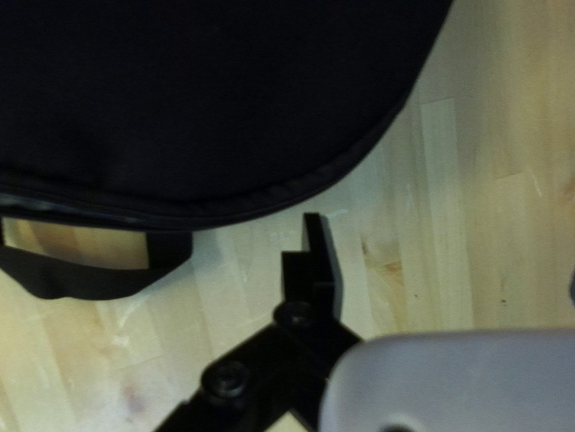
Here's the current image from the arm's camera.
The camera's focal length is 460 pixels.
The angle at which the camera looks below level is 67°.
